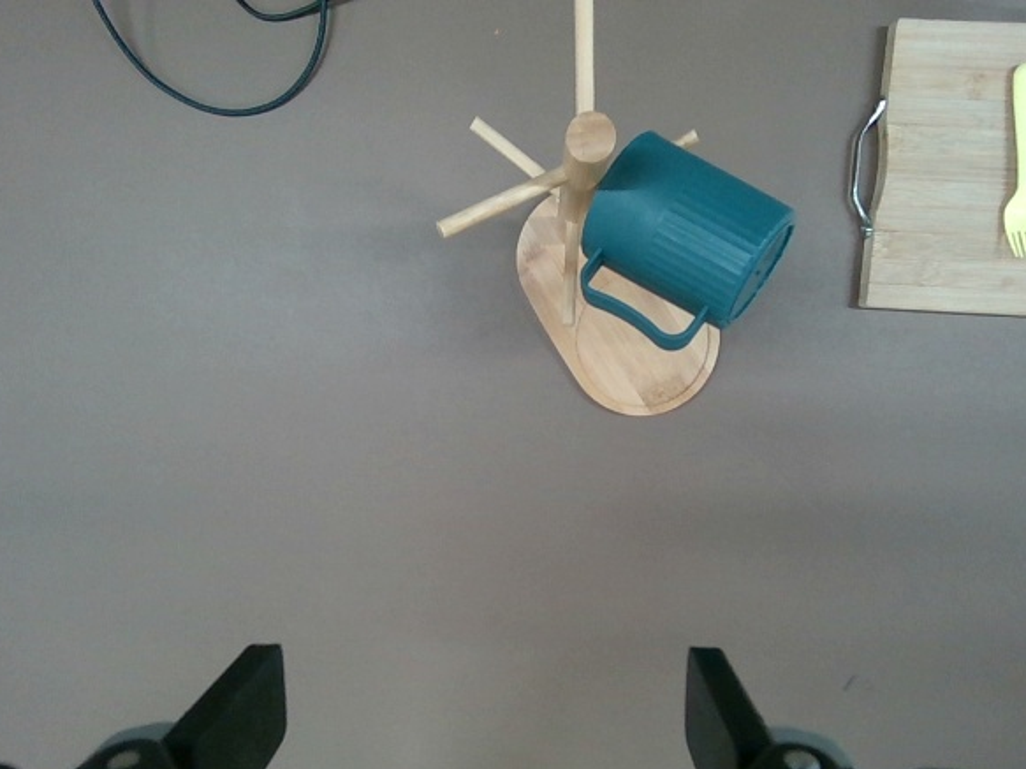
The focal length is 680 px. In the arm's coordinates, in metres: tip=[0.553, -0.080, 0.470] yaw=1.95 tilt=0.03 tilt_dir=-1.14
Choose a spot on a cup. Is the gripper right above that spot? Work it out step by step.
Cup: at (673, 224)
Spot straight below the gripper: (532, 450)
Error right in the image ≈ 0.085 m
Error up in the image ≈ 0.153 m
Image right, in the arm's axes = (cos(yaw), sin(yaw)) = (cos(1.95), sin(1.95)) = (-0.370, 0.929)
Image up, in the arm's axes = (-sin(yaw), cos(yaw)) = (-0.929, -0.370)
Move = error right × image right + error up × image up = 0.085 × (-0.370, 0.929) + 0.153 × (-0.929, -0.370) = (-0.174, 0.022) m
Target = tip + move = (0.553, -0.080) + (-0.174, 0.022) = (0.379, -0.058) m
Length of the move = √((-0.174)² + 0.022²) = 0.175 m
Lined up (within 0.02 m)? 0.175 ≥ 0.02, so no
